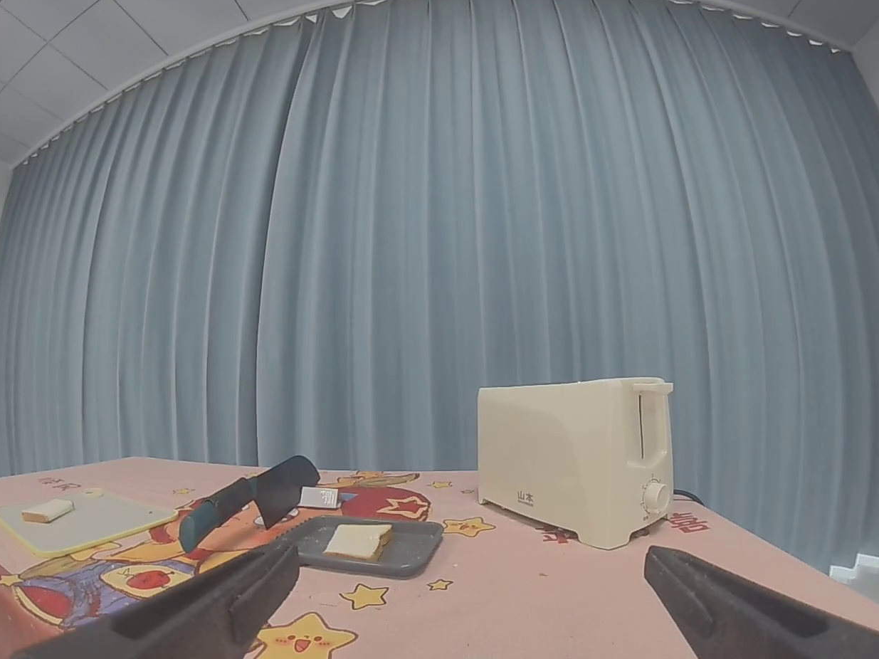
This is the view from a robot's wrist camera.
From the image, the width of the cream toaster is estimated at 15.0 cm.
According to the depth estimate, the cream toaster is 34.3 cm from the camera.
